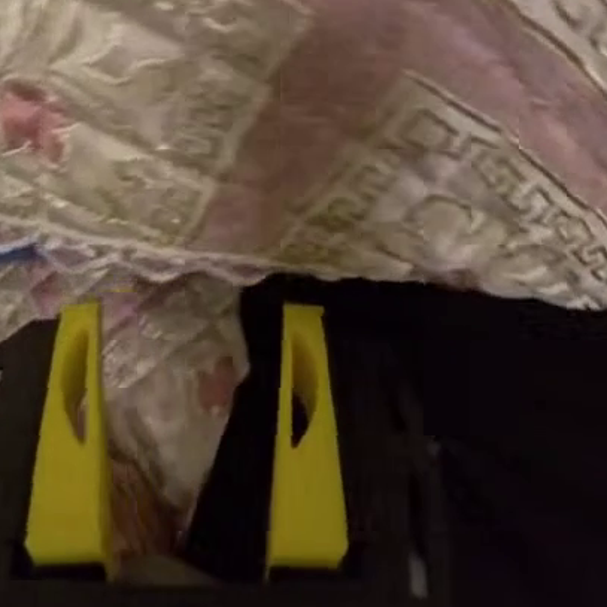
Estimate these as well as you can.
what is the distance from camera to the spot at (x=437, y=342) minus the distance to the spot at (x=513, y=234)
Answer in centimeters. Reply in plain English. Answer: With the spot at (x=513, y=234) set to zero depth, the spot at (x=437, y=342) sits at 7.5 cm.
Is it the spot at (x=372, y=12) or the spot at (x=536, y=390) that's farther from the camera? Reply in plain English. Answer: Between the spot at (x=536, y=390) and the spot at (x=372, y=12), the one that lies farther from the camera is the spot at (x=536, y=390).
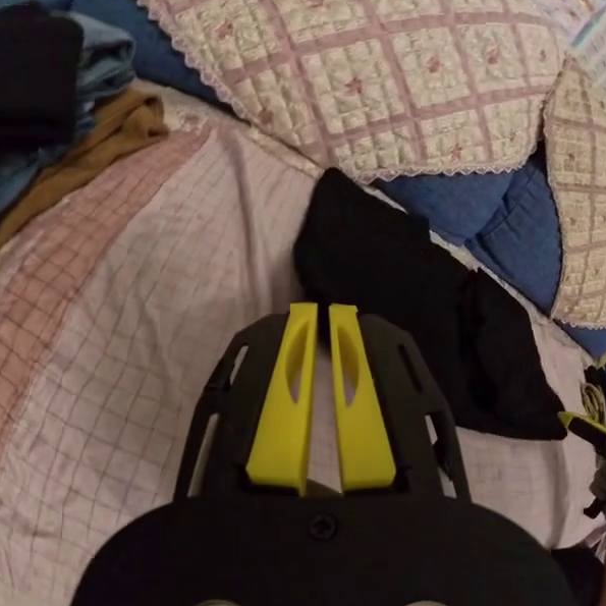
what is the distance from camera to the spot at (x=325, y=116) minus the distance to the spot at (x=79, y=292)
Answer in centimeters. Reply in plain English. Answer: With the spot at (x=79, y=292) set to zero depth, the spot at (x=325, y=116) sits at 29.1 cm.
Is it the spot at (x=113, y=511) or the spot at (x=346, y=62) that's farther from the camera? Reply in plain English. Answer: Between the spot at (x=346, y=62) and the spot at (x=113, y=511), the one that lies farther from the camera is the spot at (x=346, y=62).
